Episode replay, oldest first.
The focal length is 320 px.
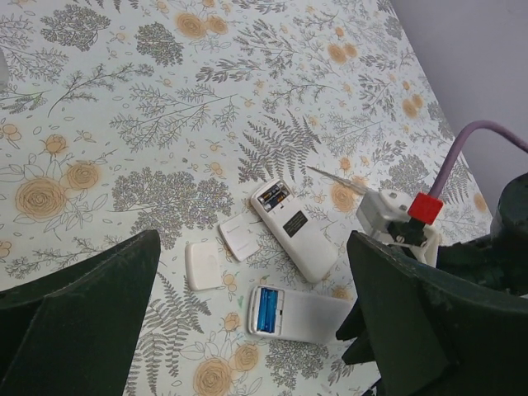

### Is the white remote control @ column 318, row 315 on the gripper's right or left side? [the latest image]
Right.

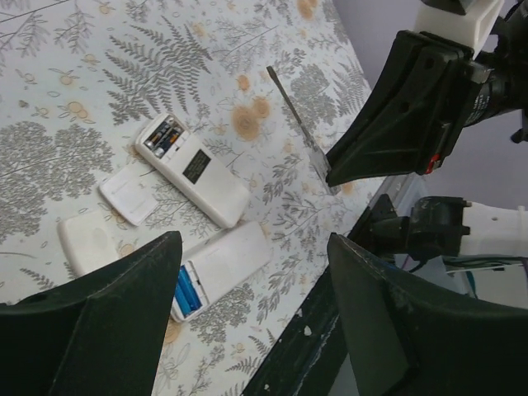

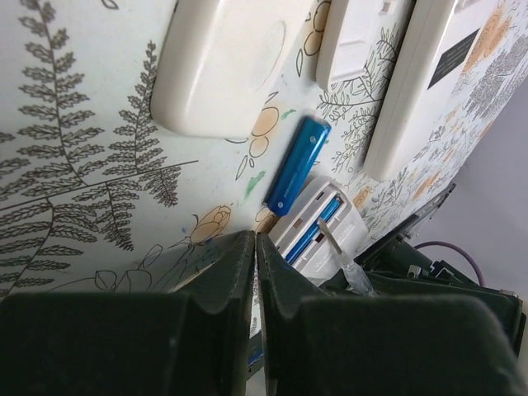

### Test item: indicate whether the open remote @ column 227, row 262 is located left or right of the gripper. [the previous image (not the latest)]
Left.

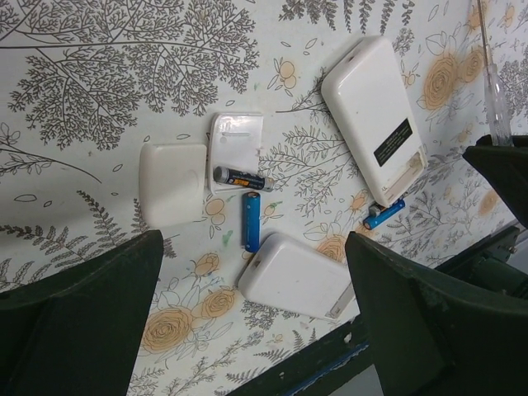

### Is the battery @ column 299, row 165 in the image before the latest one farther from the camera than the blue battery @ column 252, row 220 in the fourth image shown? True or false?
False.

